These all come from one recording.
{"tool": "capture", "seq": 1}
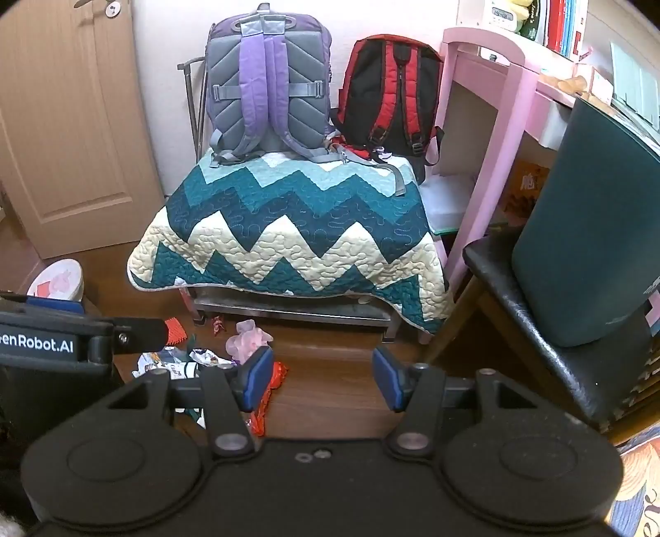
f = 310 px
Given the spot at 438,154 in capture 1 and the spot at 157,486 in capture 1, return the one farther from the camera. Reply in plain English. Seen from the camera, of the spot at 438,154 in capture 1 and the spot at 157,486 in capture 1 the further one is the spot at 438,154 in capture 1.
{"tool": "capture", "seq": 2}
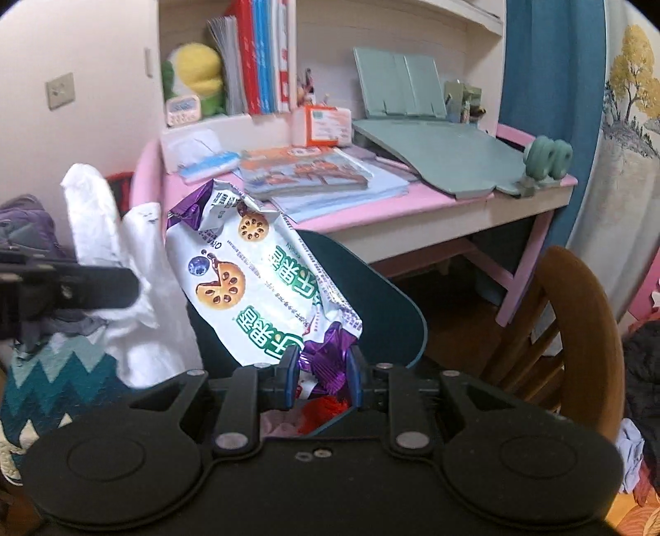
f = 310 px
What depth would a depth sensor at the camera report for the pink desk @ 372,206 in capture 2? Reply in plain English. The distance between the lens and the pink desk @ 372,206 in capture 2 is 41.3cm.
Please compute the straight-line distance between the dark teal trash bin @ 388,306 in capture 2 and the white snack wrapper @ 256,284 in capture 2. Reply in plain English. distance from the dark teal trash bin @ 388,306 in capture 2 to the white snack wrapper @ 256,284 in capture 2 is roughly 15.4cm
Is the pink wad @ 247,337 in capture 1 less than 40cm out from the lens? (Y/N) N
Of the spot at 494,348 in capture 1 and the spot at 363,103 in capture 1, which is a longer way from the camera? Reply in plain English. For the spot at 494,348 in capture 1 versus the spot at 363,103 in capture 1, the deeper object is the spot at 494,348 in capture 1.
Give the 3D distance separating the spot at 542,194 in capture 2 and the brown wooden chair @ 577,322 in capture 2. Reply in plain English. A string stretched from the spot at 542,194 in capture 2 to the brown wooden chair @ 577,322 in capture 2 would measure 53.6cm.
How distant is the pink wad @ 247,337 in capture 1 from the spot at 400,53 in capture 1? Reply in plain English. distance from the spot at 400,53 in capture 1 to the pink wad @ 247,337 in capture 1 is roughly 84.8cm
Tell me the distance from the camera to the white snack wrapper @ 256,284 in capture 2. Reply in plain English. The camera depth at the white snack wrapper @ 256,284 in capture 2 is 18.4cm.
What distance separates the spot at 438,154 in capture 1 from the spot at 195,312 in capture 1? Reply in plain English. The distance from the spot at 438,154 in capture 1 to the spot at 195,312 in capture 1 is 81.6cm.
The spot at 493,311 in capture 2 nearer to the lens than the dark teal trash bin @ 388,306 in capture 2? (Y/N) N
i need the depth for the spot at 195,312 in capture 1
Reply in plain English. The camera depth at the spot at 195,312 in capture 1 is 81.3cm.
